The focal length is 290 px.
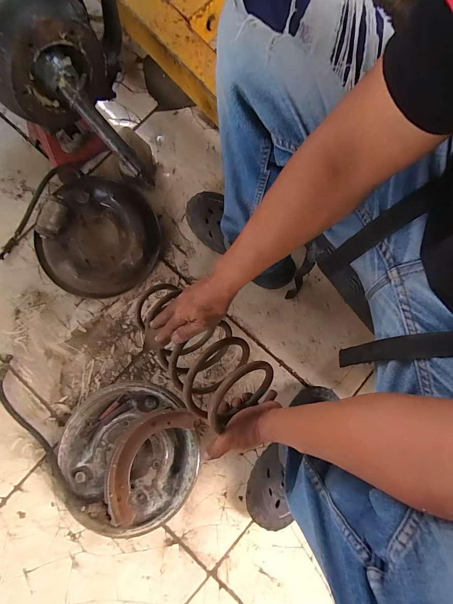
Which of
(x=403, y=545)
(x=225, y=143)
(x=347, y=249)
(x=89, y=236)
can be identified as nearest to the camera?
(x=403, y=545)

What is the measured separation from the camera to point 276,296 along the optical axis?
672mm

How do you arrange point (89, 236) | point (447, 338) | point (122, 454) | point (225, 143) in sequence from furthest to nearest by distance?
point (89, 236) → point (122, 454) → point (225, 143) → point (447, 338)

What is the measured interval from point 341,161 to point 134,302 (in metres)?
0.528

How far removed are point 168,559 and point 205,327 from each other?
0.513 metres

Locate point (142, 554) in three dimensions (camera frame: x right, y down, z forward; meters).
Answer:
(-0.169, 0.506, 0.592)

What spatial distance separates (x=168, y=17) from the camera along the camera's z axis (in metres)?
0.585

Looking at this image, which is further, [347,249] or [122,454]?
[122,454]

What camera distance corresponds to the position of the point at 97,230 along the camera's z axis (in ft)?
2.263

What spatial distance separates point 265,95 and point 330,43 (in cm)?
7.3

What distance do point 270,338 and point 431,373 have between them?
382 millimetres

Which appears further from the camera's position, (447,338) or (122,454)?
(122,454)

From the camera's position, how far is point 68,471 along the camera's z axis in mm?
573

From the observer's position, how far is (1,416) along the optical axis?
625 millimetres

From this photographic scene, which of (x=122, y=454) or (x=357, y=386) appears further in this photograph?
(x=357, y=386)

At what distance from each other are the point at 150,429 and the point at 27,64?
1.925 feet

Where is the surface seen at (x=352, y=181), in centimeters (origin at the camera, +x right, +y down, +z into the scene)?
(12.0, -11.4, 28.0)

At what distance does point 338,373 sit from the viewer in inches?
25.41

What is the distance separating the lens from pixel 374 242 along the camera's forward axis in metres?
0.334

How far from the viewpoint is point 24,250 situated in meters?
0.691

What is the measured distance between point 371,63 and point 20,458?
860 millimetres

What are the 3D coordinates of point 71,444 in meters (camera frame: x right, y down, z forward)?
(-0.305, 0.282, 0.582)

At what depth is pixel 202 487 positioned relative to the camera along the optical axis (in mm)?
613
